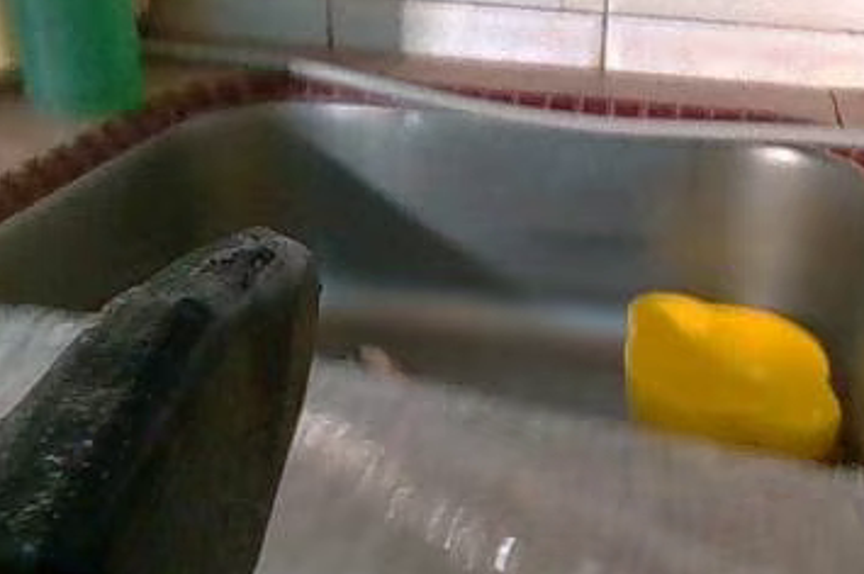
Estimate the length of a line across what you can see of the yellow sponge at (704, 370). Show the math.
Real span ≈ 11.2 cm
Edge pixels: (624, 355), (836, 395)
Span in the image = √((836 − 624)² + (395 − 355)²) = 216 px
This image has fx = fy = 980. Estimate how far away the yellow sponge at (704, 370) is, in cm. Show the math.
Distance from the camera = focal length × real span / span in the image = 980 × 11.2 / 216 = 50.8 cm
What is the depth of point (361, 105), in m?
0.591
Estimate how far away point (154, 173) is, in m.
0.532
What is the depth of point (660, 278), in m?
0.593
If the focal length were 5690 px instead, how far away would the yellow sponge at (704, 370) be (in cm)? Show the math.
Distance from the camera = focal length × real span / span in the image = 5690 × 11.2 / 216 = 295.0 cm
